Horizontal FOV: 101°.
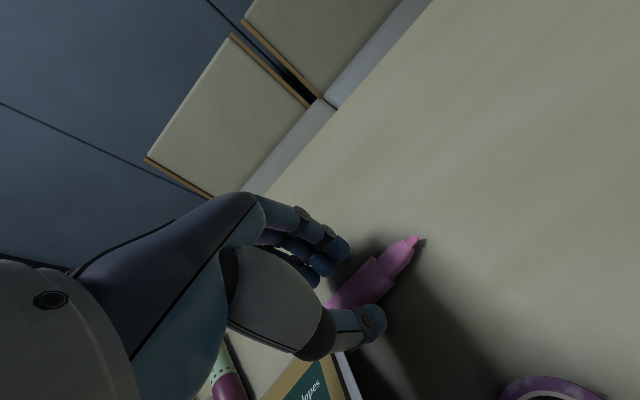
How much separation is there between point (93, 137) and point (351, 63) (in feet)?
4.01

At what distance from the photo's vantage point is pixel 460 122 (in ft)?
0.56

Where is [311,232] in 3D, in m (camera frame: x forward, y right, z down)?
(0.152, -0.005, 0.019)

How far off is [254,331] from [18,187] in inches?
71.70

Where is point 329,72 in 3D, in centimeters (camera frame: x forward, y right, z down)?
(111.6, 4.0, -54.3)

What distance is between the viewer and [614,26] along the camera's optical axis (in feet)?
0.44

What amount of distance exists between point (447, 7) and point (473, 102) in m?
0.12

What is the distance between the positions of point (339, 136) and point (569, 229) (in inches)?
7.34

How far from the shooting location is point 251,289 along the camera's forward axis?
0.07m

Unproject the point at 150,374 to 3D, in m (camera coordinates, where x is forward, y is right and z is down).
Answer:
(0.049, -0.032, 0.033)

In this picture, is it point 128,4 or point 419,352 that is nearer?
point 419,352

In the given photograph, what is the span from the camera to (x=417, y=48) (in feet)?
0.77

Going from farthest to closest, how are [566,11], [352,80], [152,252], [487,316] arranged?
[352,80] → [566,11] → [487,316] → [152,252]

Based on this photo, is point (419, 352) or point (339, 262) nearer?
point (419, 352)

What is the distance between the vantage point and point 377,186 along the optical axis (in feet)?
0.64

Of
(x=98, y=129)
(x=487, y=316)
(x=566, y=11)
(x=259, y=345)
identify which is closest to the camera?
(x=487, y=316)

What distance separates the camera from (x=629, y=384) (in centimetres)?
8.4

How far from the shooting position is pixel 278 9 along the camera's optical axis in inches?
39.03

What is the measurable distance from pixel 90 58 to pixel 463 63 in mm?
1435

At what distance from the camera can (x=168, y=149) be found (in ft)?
3.81

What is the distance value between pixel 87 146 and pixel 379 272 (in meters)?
1.59

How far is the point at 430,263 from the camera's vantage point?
0.14 m

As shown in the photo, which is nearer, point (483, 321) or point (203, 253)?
point (203, 253)
